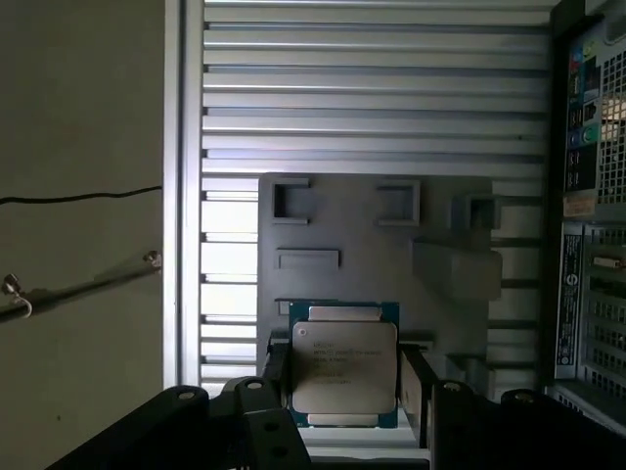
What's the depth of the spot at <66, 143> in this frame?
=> 1159 mm.
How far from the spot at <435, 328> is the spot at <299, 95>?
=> 254 mm.
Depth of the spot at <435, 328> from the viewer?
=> 364 mm.
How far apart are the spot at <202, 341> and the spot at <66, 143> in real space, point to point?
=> 1088 mm.
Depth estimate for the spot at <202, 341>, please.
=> 373 mm.
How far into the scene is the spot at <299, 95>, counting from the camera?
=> 362 mm.
